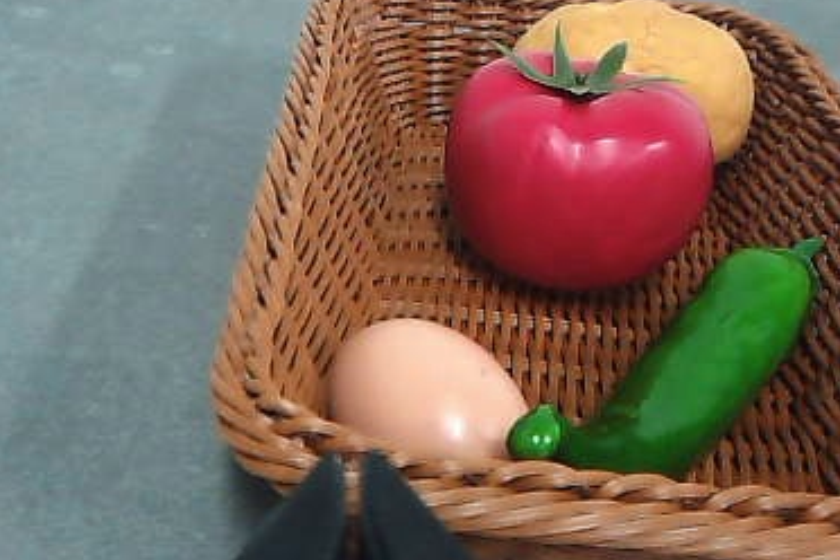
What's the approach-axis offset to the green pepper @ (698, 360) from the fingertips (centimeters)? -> 14.1 cm
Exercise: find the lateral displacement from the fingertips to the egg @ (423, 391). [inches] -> 0.6 in to the right
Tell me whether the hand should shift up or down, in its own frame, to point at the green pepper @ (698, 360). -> down
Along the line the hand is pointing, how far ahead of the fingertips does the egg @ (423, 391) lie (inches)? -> 4.3 in
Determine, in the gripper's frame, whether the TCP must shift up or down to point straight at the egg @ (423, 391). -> down
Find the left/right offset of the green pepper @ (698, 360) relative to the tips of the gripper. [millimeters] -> 91 mm to the right
